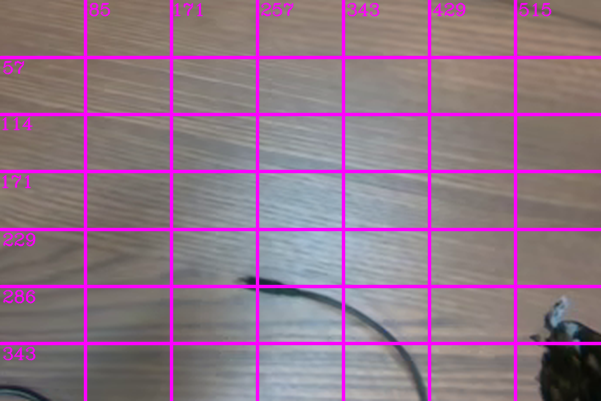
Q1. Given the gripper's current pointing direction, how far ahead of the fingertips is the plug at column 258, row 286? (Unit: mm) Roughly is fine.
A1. 238 mm

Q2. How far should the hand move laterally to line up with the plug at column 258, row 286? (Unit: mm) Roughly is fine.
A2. 11 mm to the left

